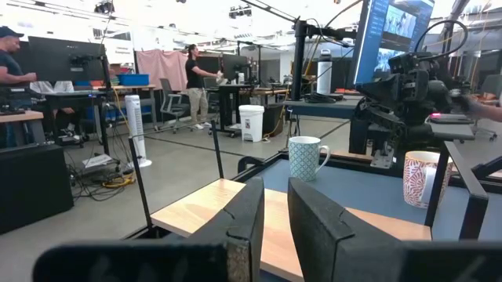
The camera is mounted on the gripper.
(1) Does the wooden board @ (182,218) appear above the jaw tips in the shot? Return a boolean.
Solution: False.
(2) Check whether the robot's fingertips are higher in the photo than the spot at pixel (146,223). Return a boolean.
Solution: True.
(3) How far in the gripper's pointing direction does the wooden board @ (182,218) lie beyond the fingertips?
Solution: 25.6 cm.
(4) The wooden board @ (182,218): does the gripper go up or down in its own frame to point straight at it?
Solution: Down.
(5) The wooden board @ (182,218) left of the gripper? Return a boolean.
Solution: True
